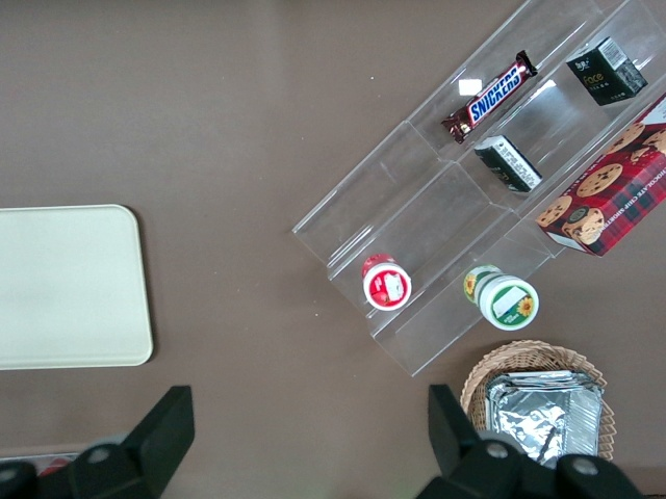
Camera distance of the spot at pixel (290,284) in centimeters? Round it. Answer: 63
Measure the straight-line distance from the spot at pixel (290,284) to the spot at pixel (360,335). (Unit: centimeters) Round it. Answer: 13
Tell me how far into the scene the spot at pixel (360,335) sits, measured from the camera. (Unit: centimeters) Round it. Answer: 64
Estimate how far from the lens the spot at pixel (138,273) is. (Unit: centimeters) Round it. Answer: 63
